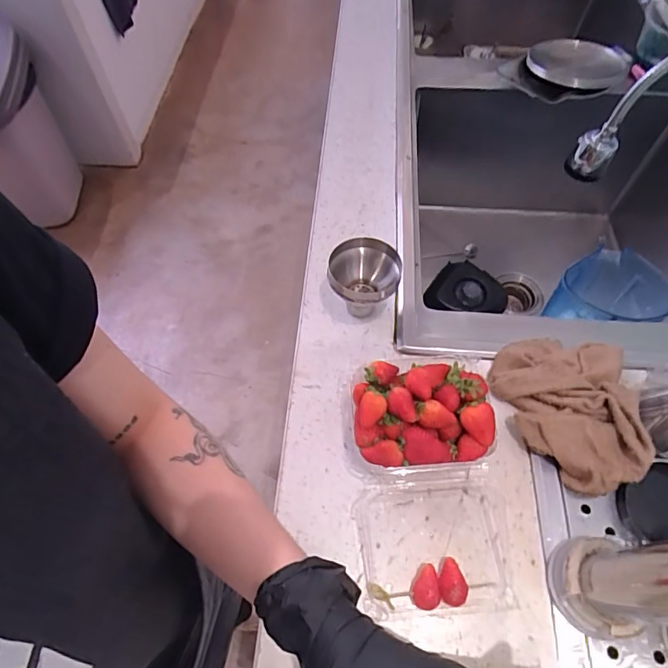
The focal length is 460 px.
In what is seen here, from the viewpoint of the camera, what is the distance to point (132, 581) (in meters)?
0.286

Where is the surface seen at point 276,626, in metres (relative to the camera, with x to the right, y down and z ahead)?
(-0.035, 0.179, 0.280)

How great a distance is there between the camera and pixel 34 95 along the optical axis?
1423mm

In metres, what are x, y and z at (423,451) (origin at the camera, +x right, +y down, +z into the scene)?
(0.085, 0.111, 0.430)

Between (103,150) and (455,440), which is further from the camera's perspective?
(103,150)

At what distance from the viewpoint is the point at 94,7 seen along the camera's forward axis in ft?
4.792

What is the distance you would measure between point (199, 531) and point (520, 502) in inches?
12.56

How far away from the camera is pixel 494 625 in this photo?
0.408 m

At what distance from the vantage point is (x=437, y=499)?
47.0cm

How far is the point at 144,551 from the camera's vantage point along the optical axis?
309mm

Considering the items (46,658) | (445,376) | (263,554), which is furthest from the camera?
(445,376)

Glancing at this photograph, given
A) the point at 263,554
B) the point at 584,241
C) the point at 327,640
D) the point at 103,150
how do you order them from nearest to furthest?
the point at 327,640 → the point at 263,554 → the point at 584,241 → the point at 103,150

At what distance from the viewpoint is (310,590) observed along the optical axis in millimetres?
278

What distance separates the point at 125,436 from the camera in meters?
0.332

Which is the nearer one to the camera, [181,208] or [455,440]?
[455,440]

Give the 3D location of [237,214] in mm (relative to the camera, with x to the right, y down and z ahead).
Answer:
(-348, -433, 1655)

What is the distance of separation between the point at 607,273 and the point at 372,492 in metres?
0.570

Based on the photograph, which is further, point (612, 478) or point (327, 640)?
point (612, 478)

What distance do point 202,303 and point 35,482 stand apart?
4.442 ft

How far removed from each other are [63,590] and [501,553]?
37.4 centimetres

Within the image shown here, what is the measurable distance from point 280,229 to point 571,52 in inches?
41.03

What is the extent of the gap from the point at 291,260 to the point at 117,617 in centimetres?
147.3

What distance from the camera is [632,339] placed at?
1.777ft
